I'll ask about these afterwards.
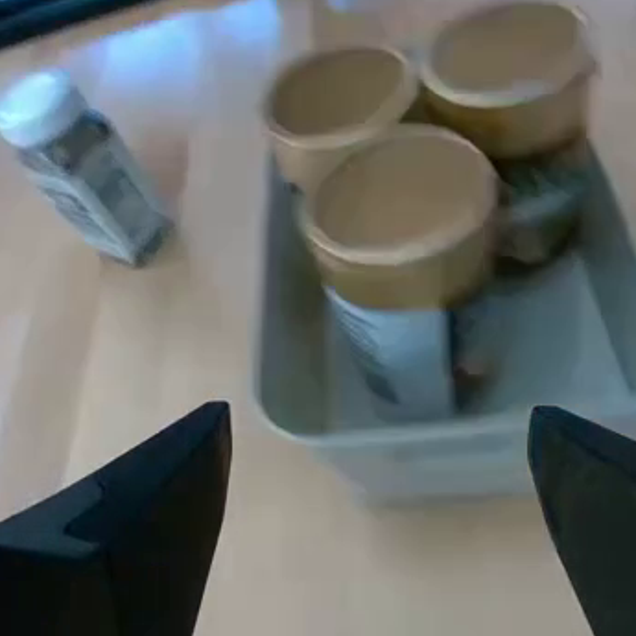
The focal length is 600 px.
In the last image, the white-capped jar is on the left.
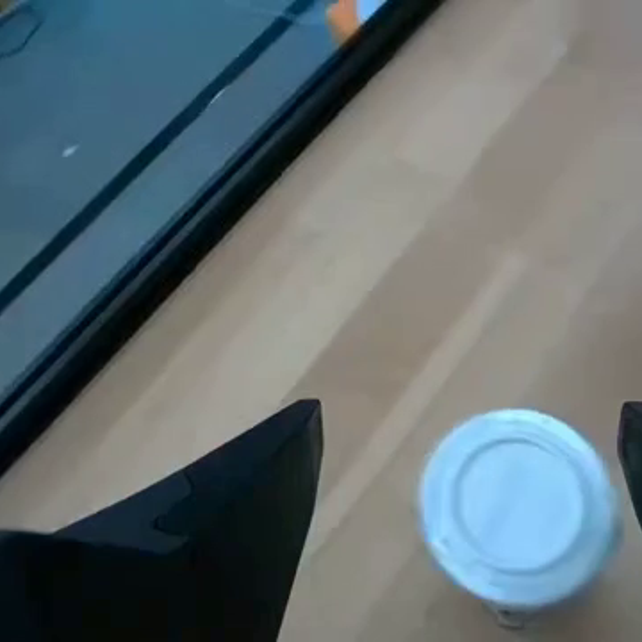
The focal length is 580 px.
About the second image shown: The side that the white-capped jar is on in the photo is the right.
